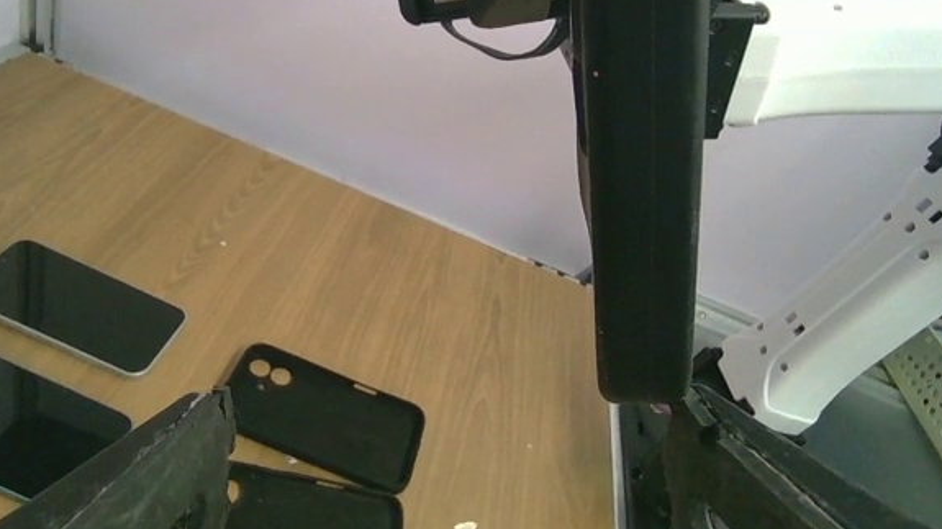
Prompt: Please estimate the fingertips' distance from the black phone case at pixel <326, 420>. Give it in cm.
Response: About 41.6 cm

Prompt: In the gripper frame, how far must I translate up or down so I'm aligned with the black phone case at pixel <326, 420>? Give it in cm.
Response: 28.5 cm down

